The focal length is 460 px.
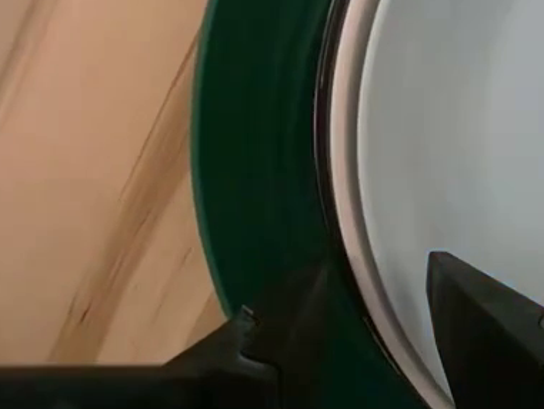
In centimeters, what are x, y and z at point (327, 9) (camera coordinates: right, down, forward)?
(1.5, -5.3, 12.3)

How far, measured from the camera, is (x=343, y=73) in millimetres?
113

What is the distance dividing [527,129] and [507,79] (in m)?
0.016

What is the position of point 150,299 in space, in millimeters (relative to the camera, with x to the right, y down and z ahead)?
(-42, 34, 174)

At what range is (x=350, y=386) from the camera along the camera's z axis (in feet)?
0.422

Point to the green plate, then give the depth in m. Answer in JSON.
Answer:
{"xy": [263, 142], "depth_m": 0.129}

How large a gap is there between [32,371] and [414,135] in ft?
0.364

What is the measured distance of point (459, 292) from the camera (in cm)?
8.1

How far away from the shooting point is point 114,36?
0.529 ft

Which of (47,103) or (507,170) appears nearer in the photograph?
(507,170)

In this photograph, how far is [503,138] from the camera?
5.15 inches

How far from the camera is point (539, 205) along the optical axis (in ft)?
0.432

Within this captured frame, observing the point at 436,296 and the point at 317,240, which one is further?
the point at 317,240

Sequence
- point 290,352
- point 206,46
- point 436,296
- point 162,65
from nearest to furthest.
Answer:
point 290,352 < point 436,296 < point 206,46 < point 162,65

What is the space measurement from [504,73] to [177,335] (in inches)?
5.53

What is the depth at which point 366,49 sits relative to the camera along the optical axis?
112mm

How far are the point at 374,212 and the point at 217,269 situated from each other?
46mm

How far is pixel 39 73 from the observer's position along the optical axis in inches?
6.62
